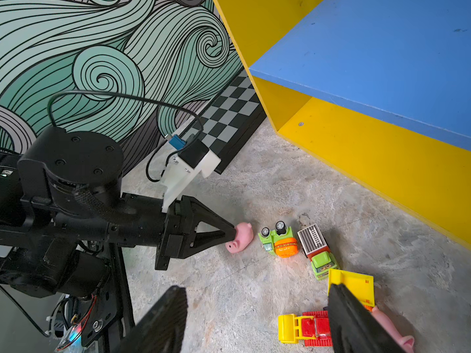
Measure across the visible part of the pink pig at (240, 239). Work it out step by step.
Actual size: about 4.8 cm
Endpoints: (232, 253), (250, 223)
Size in pixels = sqrt((250 - 232)^2 + (253 - 223)^2) = 35 px
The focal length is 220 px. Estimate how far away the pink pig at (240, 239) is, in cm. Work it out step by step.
Depth = focal length * actual size / size in pixels = 220 * 4.8 / 35 = 30.2 cm
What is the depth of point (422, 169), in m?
0.270
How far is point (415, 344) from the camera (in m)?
0.200
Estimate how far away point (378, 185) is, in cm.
28.4
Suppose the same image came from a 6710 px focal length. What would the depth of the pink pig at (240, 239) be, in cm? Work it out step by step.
Depth = focal length * actual size / size in pixels = 6710 * 4.8 / 35 = 920.2 cm
